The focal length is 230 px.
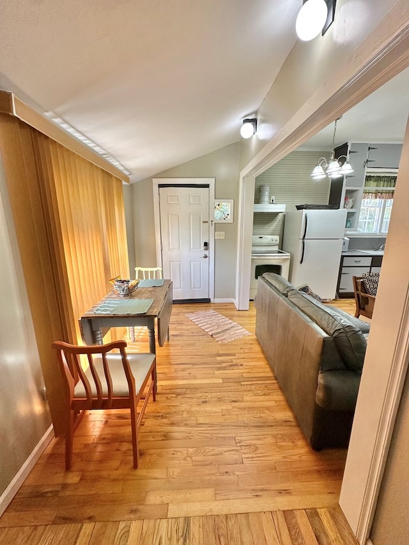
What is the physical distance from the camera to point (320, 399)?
1.35 metres

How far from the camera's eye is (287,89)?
171 cm

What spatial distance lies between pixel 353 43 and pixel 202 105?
1.33 m

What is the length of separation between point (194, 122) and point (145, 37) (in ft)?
4.12

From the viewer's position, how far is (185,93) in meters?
1.69

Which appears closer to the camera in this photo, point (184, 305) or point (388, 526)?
point (388, 526)

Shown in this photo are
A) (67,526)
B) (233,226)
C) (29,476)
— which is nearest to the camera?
(67,526)

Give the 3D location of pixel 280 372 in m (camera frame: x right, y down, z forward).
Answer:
(0.66, 0.88, 1.98)

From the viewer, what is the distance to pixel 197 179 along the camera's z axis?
145 inches

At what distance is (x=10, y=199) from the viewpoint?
1.21 metres

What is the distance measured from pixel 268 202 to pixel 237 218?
87 centimetres

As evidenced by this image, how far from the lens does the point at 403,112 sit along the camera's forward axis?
260 centimetres

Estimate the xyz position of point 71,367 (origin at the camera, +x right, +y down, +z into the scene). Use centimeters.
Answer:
(-85, 60, 143)

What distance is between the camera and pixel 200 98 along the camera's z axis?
1840mm

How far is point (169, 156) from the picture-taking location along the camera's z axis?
9.84 ft

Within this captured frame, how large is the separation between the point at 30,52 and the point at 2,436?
1.81 metres

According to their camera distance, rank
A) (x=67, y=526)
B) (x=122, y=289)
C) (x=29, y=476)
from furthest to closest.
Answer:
(x=122, y=289) → (x=29, y=476) → (x=67, y=526)

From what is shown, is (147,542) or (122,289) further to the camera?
(122,289)

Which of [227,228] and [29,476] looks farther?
[227,228]

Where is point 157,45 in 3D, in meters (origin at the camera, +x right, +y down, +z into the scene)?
(-0.24, -1.18, 1.17)

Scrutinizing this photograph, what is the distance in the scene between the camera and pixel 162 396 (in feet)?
6.36

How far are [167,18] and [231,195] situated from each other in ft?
9.18

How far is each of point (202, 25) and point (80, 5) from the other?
24.7 inches
